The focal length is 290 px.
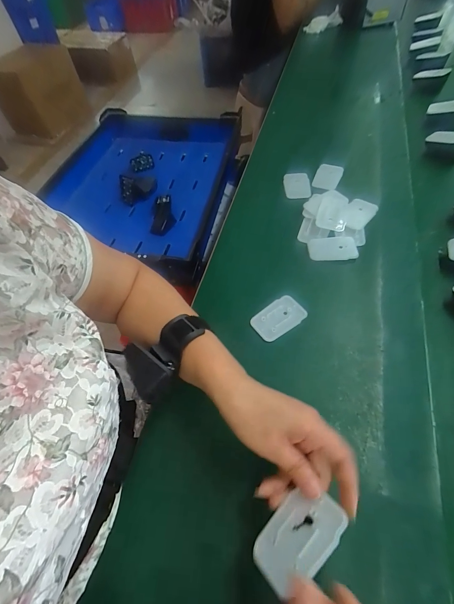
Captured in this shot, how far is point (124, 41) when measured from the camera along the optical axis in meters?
1.93

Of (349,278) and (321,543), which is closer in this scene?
(321,543)

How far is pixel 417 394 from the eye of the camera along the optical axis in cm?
31.9

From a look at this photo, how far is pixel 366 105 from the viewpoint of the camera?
646 mm

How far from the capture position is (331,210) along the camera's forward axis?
45.2 cm

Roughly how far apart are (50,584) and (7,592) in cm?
3.7

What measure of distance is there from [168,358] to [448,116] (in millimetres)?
680

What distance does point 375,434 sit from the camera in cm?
29.9

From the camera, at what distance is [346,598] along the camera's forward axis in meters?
0.19

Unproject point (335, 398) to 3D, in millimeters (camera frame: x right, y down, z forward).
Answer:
(121, 107, 325)

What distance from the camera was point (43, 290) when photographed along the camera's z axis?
191 millimetres

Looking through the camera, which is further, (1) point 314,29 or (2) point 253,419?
(1) point 314,29

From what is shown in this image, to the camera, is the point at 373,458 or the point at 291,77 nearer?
the point at 373,458

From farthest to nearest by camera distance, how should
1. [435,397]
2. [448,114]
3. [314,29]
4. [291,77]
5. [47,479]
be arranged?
[291,77]
[314,29]
[448,114]
[435,397]
[47,479]

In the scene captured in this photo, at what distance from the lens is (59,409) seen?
18.8 cm

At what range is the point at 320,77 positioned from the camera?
0.97 meters

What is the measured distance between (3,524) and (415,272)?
1.567 feet

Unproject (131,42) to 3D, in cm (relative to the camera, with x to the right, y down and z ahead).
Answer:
(-63.5, -172.1, 194.3)

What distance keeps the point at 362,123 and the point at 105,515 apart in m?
0.84

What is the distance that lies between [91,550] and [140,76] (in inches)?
104.18

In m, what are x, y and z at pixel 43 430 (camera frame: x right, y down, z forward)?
(-0.113, 0.080, 0.180)

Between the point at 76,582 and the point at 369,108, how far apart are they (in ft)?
2.96

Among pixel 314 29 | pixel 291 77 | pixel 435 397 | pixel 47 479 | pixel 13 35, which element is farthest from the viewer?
pixel 13 35
